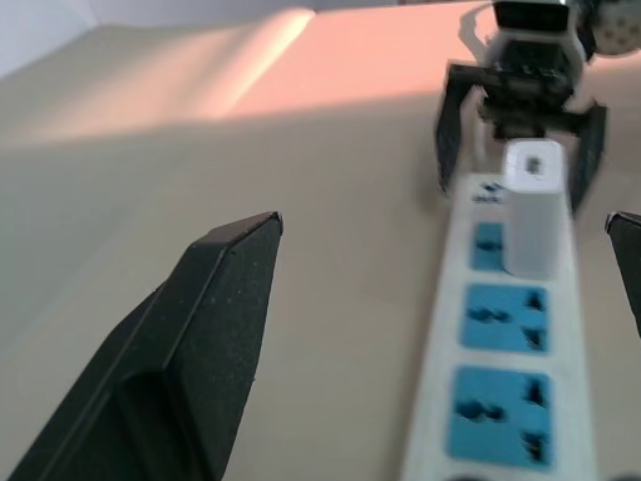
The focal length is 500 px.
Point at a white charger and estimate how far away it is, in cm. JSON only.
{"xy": [535, 168], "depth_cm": 22.1}
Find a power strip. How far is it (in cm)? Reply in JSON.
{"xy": [501, 411], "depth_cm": 18.5}
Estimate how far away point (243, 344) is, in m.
0.081
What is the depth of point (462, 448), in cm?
17.6
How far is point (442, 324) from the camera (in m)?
0.221
